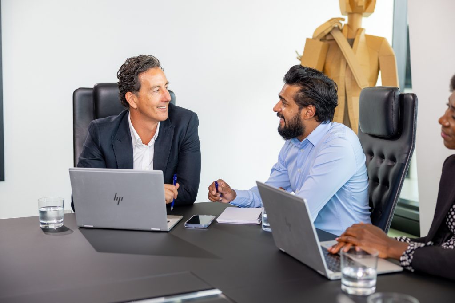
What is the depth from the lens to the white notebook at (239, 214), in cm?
188.3
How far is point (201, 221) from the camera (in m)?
1.79
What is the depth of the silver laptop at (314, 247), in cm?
129.4
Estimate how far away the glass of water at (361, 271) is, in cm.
112.9
